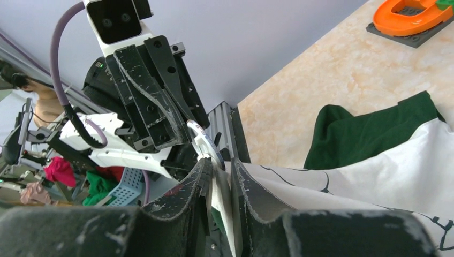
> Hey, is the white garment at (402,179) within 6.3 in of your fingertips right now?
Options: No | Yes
No
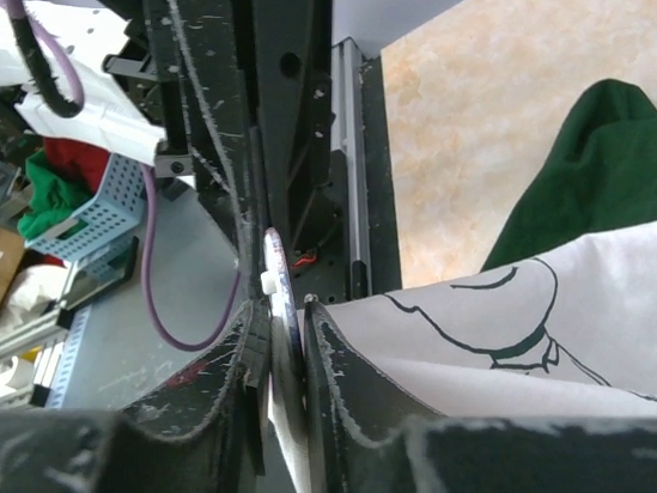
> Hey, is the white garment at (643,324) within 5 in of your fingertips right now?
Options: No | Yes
No
